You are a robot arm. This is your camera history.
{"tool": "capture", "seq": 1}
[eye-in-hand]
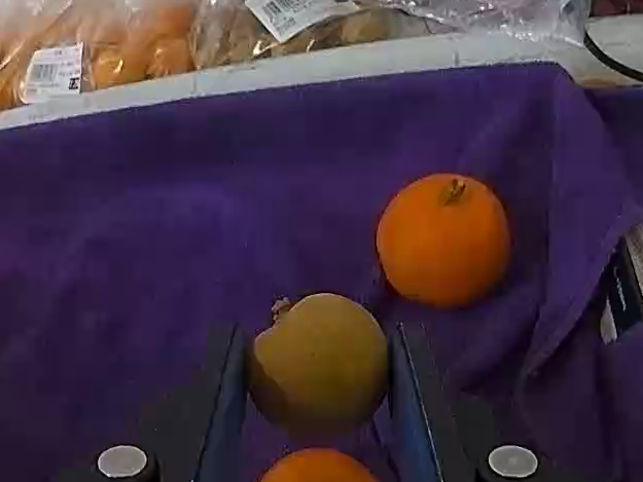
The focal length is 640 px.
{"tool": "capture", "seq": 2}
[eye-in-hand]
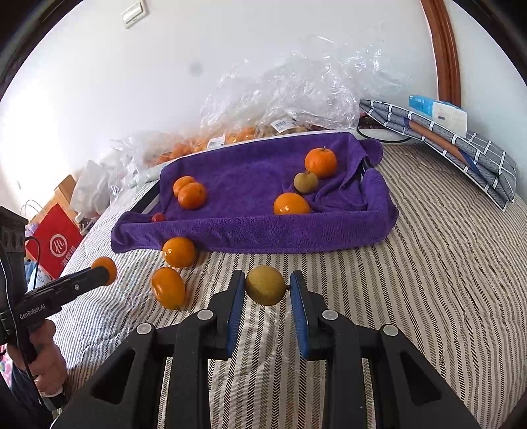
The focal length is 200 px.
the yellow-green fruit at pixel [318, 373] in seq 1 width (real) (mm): 24
